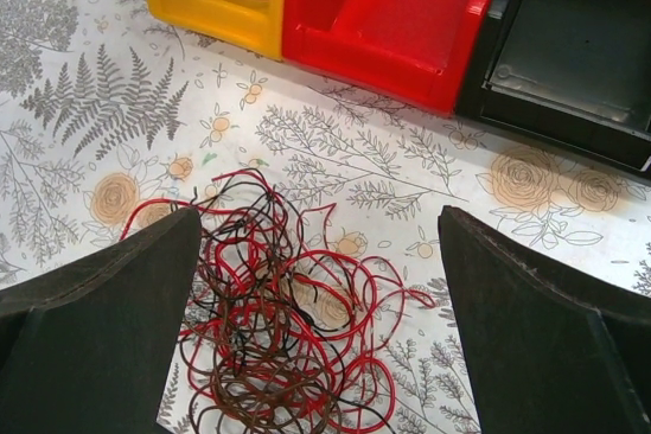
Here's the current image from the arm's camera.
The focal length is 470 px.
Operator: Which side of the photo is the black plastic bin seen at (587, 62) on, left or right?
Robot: right
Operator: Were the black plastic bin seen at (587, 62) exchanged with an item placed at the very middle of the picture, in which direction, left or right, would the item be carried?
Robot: right
